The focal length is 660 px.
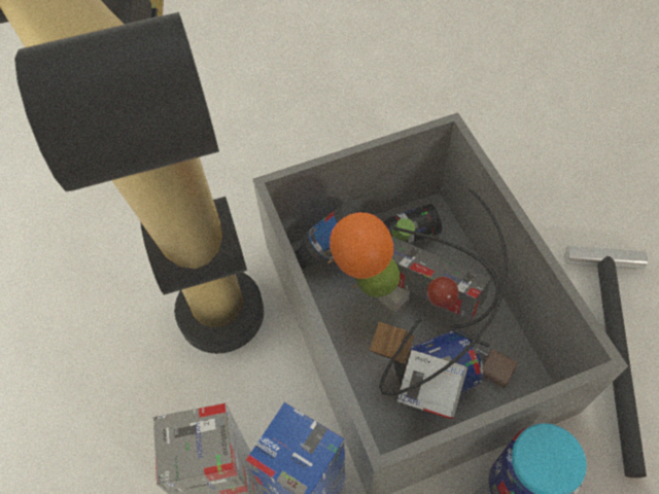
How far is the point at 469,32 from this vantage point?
1.239m

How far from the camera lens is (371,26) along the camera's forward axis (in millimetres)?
1255

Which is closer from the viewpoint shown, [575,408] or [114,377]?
[575,408]

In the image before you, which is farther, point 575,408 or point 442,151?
point 442,151

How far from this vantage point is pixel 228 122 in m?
1.136

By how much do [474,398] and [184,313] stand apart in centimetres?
40.9

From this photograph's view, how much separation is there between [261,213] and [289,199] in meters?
0.045

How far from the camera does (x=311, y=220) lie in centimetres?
97.1

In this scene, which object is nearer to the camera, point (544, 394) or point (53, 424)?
point (544, 394)

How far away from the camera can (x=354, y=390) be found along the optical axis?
0.879m

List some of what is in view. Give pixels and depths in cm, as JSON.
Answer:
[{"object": "plug", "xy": [497, 367], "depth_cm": 87.1}, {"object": "box", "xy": [435, 389], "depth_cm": 76.5}, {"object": "ball", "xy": [443, 291], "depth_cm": 82.0}, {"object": "jar", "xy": [540, 463], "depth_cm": 69.3}]

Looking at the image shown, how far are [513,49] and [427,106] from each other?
21.6 centimetres

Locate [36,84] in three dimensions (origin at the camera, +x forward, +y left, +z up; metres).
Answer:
(0.382, 0.170, 0.094)

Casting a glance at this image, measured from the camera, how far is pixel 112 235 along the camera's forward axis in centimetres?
102.2

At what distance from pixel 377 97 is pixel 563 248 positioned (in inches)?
16.33

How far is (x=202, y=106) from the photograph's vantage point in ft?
1.312

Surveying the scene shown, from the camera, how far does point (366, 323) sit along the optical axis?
930 mm

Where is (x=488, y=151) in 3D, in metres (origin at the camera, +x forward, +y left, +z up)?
(1.089, -0.264, 0.158)
